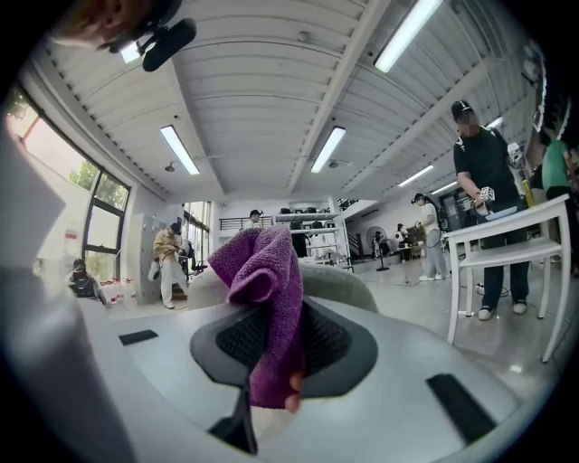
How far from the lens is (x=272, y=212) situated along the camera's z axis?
521.9cm

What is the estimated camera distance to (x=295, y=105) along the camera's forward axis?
1.649m

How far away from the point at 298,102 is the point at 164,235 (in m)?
3.264

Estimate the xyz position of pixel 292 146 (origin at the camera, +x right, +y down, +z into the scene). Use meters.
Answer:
(0.053, -1.692, 2.526)

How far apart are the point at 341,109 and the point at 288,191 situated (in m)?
2.755

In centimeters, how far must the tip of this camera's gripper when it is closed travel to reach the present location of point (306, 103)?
248.6

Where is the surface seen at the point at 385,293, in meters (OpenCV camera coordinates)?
(1.586, 1.061, 1.880)

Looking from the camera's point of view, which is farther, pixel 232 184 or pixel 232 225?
pixel 232 225

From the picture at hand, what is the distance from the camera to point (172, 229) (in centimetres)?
215.5

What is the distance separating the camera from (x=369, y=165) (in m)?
3.217

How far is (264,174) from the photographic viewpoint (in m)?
3.371

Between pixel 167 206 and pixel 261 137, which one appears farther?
pixel 167 206

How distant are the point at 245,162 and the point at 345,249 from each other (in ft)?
11.407

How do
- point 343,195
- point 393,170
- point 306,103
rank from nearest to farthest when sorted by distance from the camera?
point 306,103 → point 393,170 → point 343,195

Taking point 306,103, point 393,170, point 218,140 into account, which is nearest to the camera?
point 306,103

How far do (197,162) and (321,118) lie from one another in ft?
8.684

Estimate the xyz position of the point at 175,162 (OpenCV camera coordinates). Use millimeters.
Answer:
(-2494, -1461, 2280)

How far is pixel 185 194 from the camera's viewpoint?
11.671 ft

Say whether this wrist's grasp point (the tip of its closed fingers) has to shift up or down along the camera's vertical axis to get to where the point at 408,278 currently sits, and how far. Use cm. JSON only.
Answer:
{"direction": "down", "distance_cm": 98.6}

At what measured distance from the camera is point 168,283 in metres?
1.961

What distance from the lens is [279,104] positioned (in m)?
1.615

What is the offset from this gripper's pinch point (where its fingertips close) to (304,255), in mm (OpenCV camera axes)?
(286, 452, 2515)

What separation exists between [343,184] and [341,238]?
1.828 meters

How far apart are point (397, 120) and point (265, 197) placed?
3.783 m

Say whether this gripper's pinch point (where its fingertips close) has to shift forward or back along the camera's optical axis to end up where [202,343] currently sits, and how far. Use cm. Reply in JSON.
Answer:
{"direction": "back", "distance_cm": 6.4}

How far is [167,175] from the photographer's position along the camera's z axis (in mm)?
2651

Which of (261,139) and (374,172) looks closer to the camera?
(261,139)
